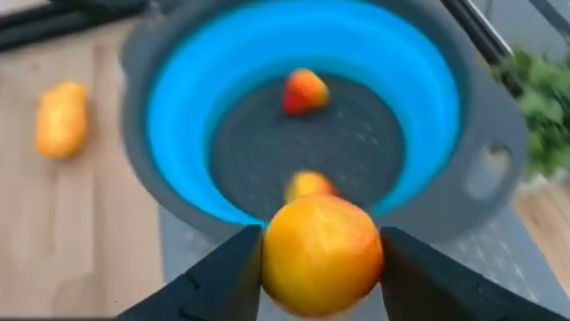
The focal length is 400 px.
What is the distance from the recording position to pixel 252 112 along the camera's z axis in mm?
302

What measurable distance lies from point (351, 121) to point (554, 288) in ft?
0.539

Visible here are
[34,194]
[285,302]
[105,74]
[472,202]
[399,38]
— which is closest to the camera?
[285,302]

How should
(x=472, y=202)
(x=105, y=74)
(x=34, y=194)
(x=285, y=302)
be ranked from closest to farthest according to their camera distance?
1. (x=285, y=302)
2. (x=472, y=202)
3. (x=34, y=194)
4. (x=105, y=74)

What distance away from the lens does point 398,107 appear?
278 millimetres

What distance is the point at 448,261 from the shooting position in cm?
8.1

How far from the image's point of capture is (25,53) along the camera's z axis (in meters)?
0.628

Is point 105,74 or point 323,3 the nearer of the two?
point 323,3

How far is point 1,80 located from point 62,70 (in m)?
0.096

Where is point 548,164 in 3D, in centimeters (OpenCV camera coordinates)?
(21.3, 0.4, 31.4)

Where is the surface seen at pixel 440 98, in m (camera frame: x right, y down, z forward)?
(0.092, -0.037, 0.234)

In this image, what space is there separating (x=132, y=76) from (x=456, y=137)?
18.6cm

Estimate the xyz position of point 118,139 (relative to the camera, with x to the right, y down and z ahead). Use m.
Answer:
(-0.216, -0.027, 0.515)

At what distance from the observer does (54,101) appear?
0.496 meters

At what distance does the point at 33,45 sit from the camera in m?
0.634

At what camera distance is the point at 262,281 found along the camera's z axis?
0.099 meters

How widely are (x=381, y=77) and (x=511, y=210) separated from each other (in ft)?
0.407

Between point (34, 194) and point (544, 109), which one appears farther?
point (34, 194)

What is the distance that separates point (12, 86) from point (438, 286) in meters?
0.688

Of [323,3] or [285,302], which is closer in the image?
[285,302]

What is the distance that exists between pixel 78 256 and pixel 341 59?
35.1 cm

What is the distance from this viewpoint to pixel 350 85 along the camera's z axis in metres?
0.301

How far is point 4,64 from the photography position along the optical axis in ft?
2.033
